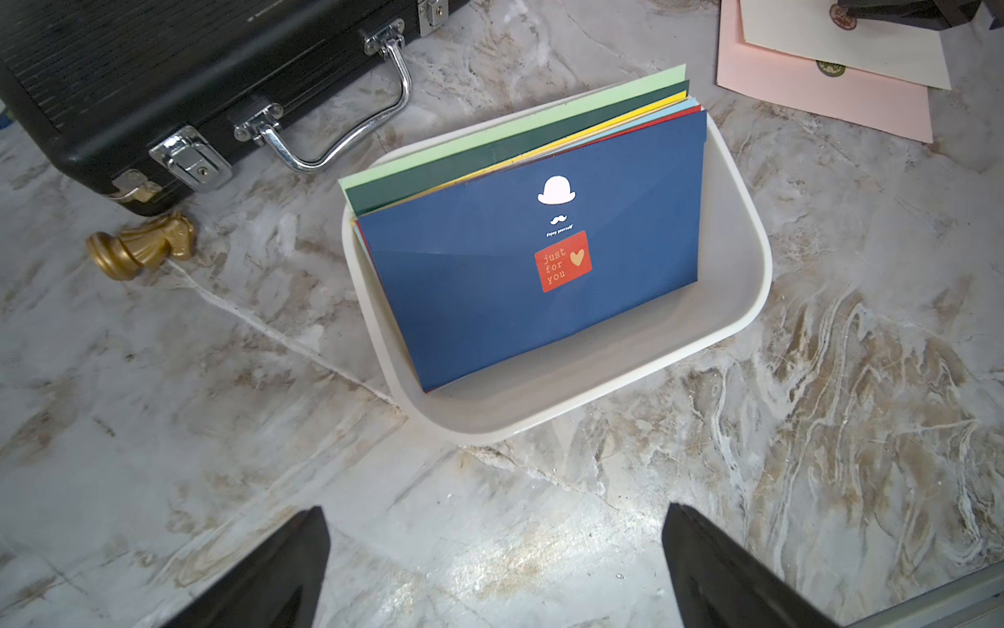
Question: If the image were wrongly displayed as its mirror image, which way would one look from the pink envelope at column 816, row 98 to find the red sticker at column 563, row 260, left or right?
Answer: right

Question: Does reaching the pink envelope at column 816, row 98 with the camera take a longer move than reaching the navy envelope at column 489, row 304?
Answer: yes

Question: If someone looked at this image through the back of the sheet, on which side of the dark green envelope at column 489, row 155 would they see the pink envelope at column 816, row 98, right or left?
Answer: left

